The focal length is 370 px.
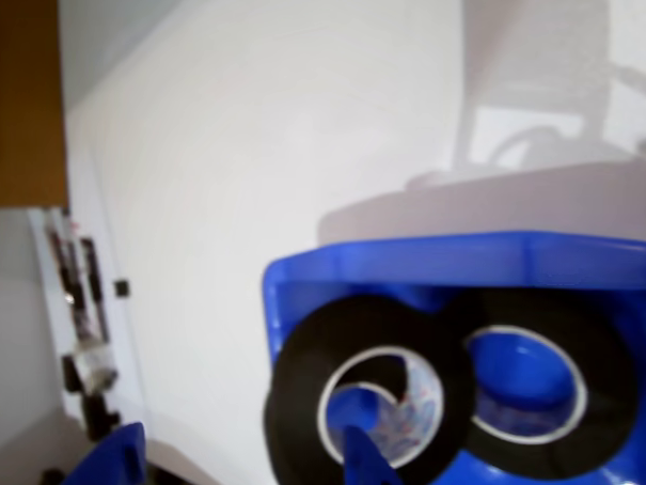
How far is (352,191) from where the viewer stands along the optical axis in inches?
7.16

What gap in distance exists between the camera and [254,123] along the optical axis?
0.214m

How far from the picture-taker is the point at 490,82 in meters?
0.137

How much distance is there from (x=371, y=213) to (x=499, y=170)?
5.9cm

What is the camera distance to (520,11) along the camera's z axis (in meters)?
0.127

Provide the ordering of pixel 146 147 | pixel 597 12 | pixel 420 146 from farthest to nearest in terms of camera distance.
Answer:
pixel 146 147, pixel 420 146, pixel 597 12

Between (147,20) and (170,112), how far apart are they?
0.064m

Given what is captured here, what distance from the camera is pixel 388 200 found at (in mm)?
171

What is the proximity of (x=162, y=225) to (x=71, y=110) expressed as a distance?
6.81 inches

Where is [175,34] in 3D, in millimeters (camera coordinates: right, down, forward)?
(-95, -134, 243)

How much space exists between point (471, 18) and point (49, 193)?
38.6 centimetres

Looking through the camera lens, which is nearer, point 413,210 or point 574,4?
point 574,4

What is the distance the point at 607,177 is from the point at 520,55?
51 mm

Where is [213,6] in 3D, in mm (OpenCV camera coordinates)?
(-64, -137, 217)

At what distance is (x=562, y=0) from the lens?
11.9 cm

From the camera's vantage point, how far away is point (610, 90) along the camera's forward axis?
0.381 feet

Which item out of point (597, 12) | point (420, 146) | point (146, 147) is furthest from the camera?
point (146, 147)

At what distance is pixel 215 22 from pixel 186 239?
143mm

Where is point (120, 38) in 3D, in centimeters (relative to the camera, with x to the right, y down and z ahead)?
(-15.4, -15.4, 28.4)

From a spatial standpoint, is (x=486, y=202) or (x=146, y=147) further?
(x=146, y=147)

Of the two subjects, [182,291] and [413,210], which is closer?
[413,210]

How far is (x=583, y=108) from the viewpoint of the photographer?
12.2cm

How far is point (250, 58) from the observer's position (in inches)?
8.15
